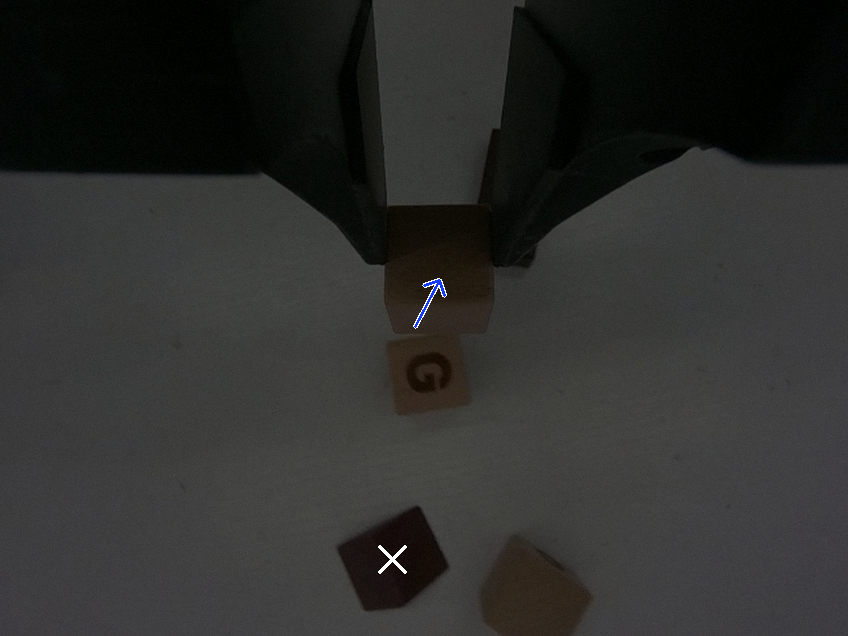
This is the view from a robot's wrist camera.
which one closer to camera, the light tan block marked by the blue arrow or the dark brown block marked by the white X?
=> light tan block
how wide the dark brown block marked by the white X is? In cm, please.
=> 4
